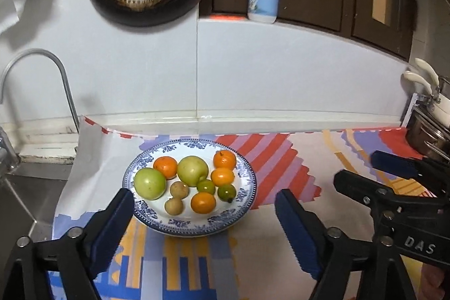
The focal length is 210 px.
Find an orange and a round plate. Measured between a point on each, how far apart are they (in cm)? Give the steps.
Orange: pixel (204, 202), depth ≈ 27.5 cm
Round plate: pixel (189, 224), depth ≈ 25.7 cm
Difference in the image plane ≈ 3.4 cm
Depth difference = 27.5 - 25.7 = 1.8 cm
Total distance = √(difference in the image plane² + depth difference²) = √(3.4² + 1.8²) = 3.8 cm
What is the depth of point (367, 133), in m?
0.460
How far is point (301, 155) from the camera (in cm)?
40.2
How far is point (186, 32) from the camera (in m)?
0.337
